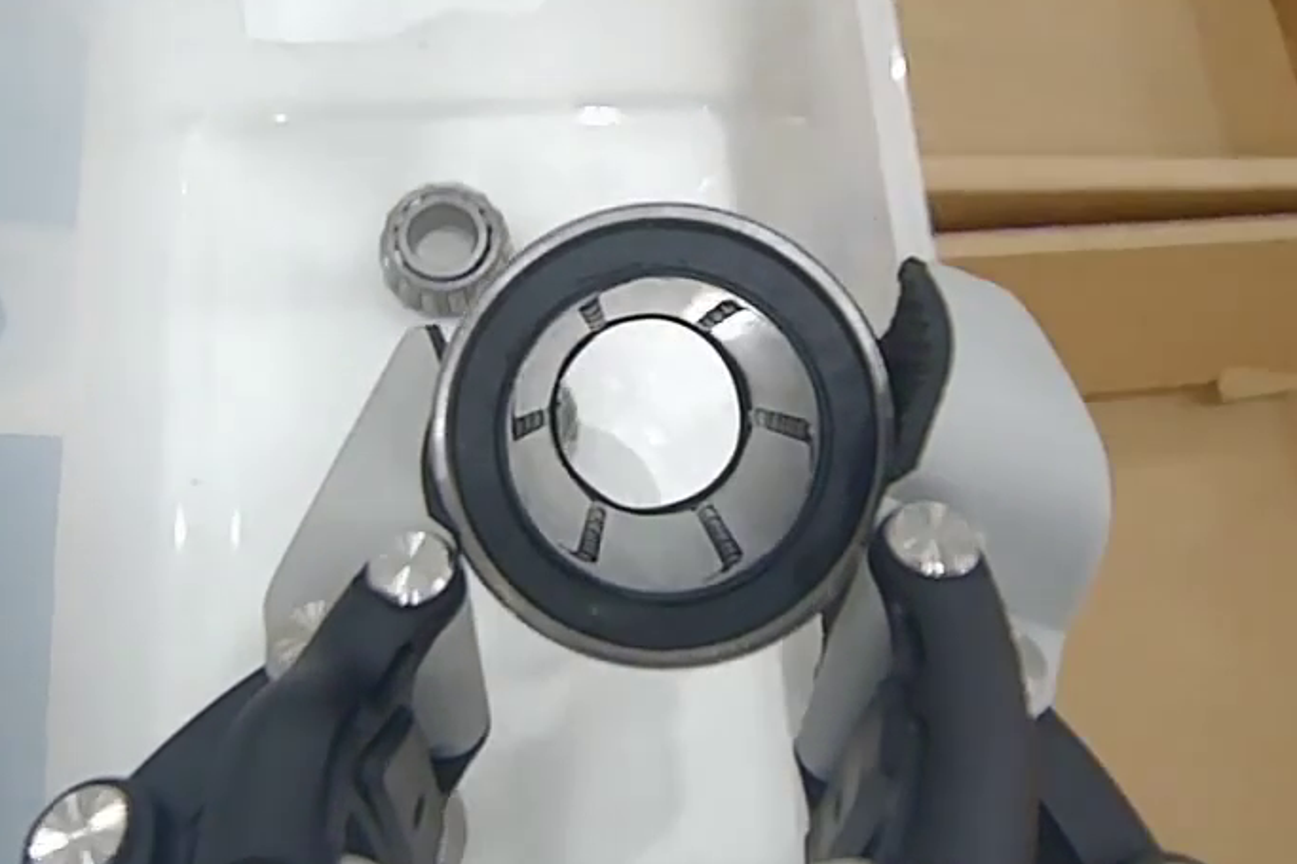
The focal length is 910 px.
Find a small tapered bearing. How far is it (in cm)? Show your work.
Location: (433, 257)
Opposite edges: (398, 299), (482, 195)
Size in the image = sqrt((482 - 398)**2 + (299 - 195)**2) = 134 px
Real size ~ 3.8 cm
Distance = focal length * real size / size in the image = 910 * 3.8 / 134 = 25.8 cm
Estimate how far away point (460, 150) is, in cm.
28.2
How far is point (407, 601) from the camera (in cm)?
8.7
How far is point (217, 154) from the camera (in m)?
0.276
